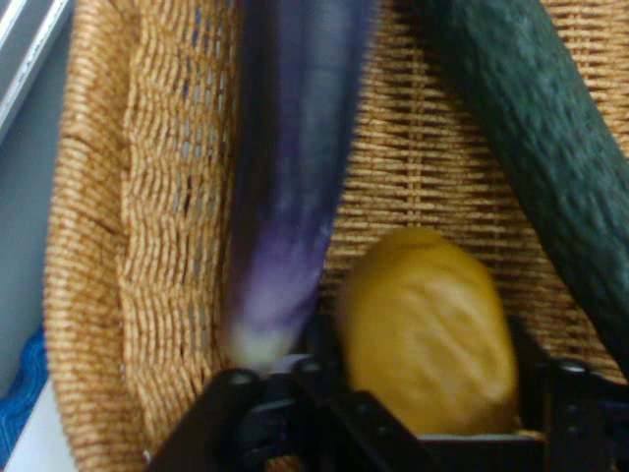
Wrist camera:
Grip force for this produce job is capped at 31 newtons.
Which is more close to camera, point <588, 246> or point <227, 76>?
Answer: point <588, 246>
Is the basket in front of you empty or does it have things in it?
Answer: It has things in it
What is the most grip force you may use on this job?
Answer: 31 newtons
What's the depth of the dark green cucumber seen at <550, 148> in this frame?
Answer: 6.9 inches
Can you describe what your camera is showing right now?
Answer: A woven basket holds a long purple eggplant, a dark green cucumber-like vegetable and a yellow-brown oval item that sits between black gripper fingers.
